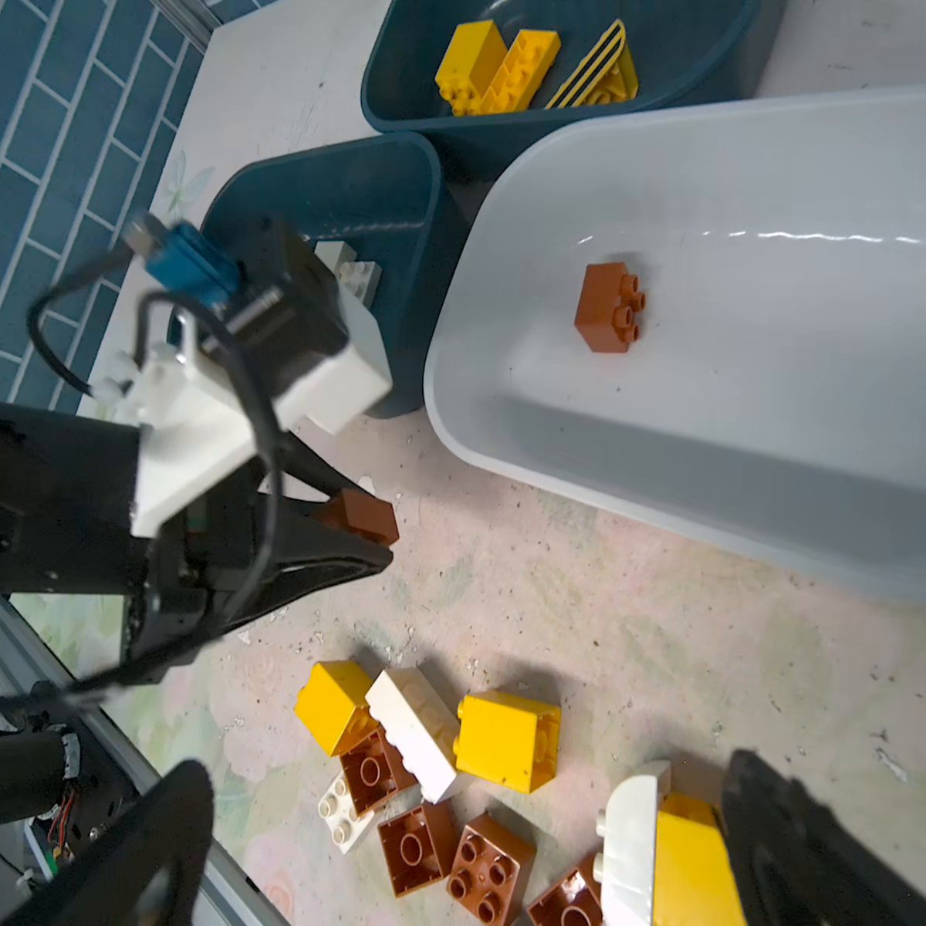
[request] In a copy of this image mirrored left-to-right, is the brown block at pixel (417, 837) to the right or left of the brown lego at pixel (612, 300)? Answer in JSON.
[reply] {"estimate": "right"}
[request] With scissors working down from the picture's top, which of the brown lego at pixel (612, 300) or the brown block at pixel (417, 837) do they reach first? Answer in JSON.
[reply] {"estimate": "the brown lego"}
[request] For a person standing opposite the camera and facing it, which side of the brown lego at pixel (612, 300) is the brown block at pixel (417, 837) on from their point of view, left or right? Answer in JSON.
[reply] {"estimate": "right"}
